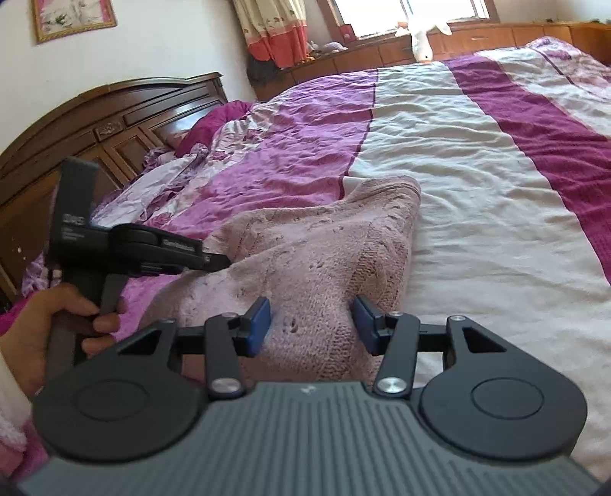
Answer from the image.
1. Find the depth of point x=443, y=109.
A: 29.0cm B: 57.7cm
B
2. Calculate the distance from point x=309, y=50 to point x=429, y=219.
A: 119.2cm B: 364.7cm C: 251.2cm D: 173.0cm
C
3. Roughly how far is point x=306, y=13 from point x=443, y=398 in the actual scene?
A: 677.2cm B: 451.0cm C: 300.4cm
C
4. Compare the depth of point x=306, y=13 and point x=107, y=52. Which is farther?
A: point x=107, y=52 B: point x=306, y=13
B
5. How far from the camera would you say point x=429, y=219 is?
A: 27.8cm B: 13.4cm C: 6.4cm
A
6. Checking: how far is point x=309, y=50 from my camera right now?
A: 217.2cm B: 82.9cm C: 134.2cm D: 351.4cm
A
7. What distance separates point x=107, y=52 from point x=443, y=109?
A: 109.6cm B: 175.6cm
B
